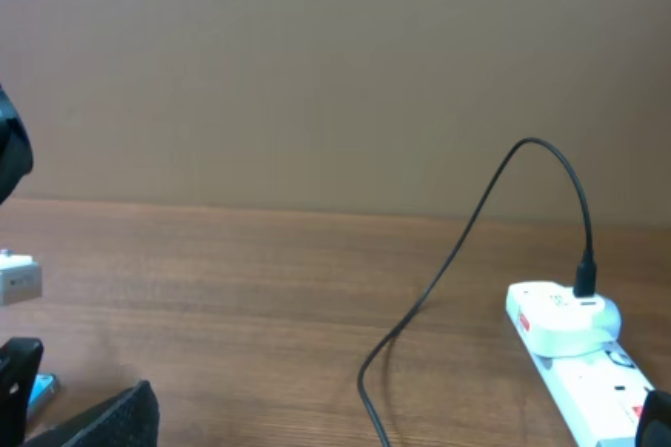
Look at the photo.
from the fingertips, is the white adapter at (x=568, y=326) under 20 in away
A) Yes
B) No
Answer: A
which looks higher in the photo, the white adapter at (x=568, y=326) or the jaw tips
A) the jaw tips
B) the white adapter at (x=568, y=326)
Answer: B
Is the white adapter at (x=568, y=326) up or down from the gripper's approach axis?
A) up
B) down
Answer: B
